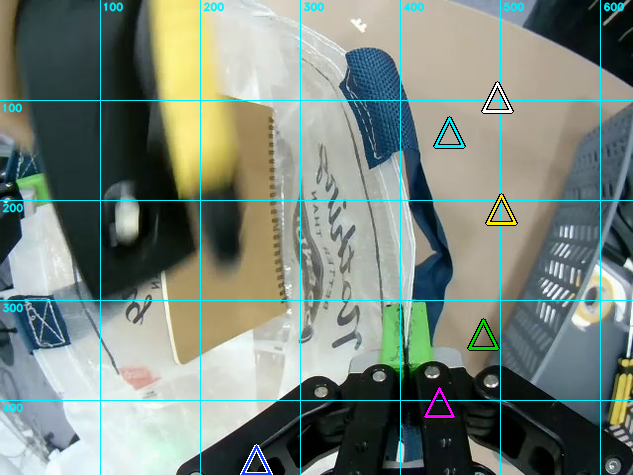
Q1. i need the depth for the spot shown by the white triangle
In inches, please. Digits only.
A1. 13.8

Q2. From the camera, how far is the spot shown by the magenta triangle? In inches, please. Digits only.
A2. 3.3

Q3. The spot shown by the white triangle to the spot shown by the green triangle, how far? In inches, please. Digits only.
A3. 10.8

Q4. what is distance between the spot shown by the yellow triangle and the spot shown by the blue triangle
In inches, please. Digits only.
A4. 14.7

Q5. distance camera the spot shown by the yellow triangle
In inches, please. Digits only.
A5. 14.2

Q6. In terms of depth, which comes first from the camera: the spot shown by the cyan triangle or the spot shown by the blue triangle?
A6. spot shown by the blue triangle

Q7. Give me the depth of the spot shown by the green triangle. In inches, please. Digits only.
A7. 14.7

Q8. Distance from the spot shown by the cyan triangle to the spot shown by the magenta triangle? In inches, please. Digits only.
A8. 13.3

